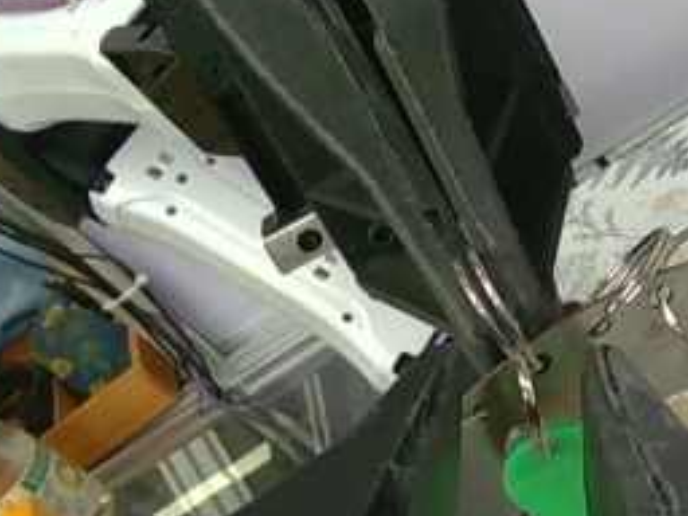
depth of the green key @ (546,479)
Report lengths in m.
Answer:
around 0.169 metres
If I'm looking through this camera, how far away is pixel (366,391)? Report lengths in m.
Answer:
around 0.833 metres
Of pixel (651,356) and pixel (208,372), which sits deeper in the scene?
Answer:
pixel (208,372)
From where this photo was taken, how far away is pixel (640,65)? Report lengths in m.
Answer:
around 0.834 metres
